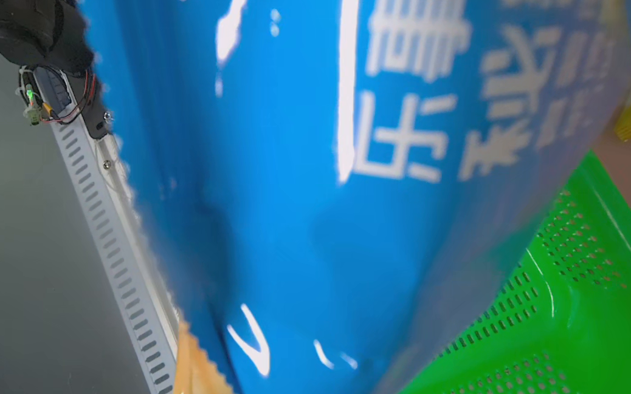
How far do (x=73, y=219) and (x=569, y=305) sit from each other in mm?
484

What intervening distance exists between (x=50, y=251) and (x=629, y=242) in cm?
52.8

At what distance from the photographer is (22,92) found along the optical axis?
45.0cm

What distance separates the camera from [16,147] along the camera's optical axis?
47.3cm

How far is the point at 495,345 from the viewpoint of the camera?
0.34 m

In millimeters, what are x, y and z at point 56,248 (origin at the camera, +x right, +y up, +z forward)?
(-302, -55, 454)

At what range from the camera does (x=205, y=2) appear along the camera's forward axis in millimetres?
49

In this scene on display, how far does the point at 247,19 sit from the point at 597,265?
302mm

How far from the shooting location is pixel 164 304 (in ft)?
1.37

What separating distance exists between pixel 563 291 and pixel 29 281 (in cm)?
53.8

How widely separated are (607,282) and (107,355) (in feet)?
1.47

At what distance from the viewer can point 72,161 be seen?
17.80 inches

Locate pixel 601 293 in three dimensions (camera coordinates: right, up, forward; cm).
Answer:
(18.2, -5.6, 28.6)

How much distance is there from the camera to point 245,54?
0.165 ft

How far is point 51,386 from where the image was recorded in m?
0.45

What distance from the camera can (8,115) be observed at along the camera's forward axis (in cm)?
47.8

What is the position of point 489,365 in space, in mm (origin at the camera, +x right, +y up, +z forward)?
(131, -118, 337)

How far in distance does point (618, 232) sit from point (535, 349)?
4.59 inches
